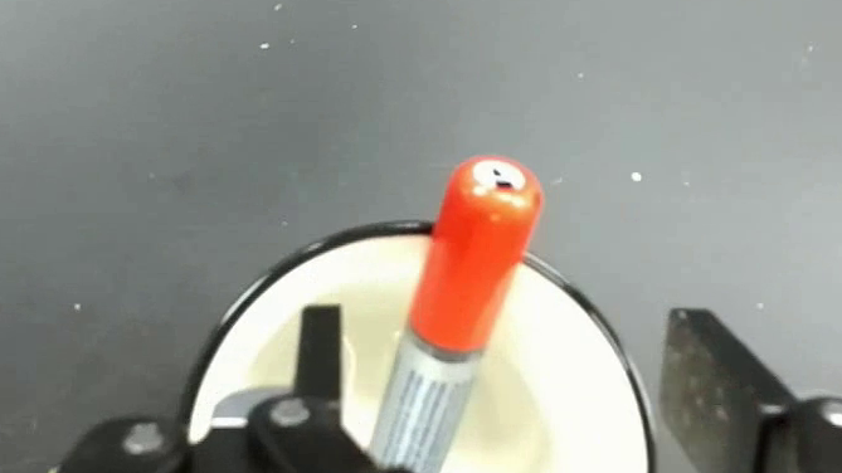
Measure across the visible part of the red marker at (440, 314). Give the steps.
Real size ≈ 1.7 cm
Endpoints: (410, 303), (491, 332)
Size in the image = √((491 - 410)² + (332 - 303)²) = 86 px
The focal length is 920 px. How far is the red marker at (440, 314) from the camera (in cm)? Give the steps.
Distance = focal length · real size / size in the image = 920 · 1.7 / 86 = 18.2 cm
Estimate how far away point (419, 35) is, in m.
0.286
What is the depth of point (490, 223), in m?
0.167
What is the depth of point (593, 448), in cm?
18.2
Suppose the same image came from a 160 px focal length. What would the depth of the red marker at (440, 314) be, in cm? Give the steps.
Distance = focal length · real size / size in the image = 160 · 1.7 / 86 = 3.2 cm
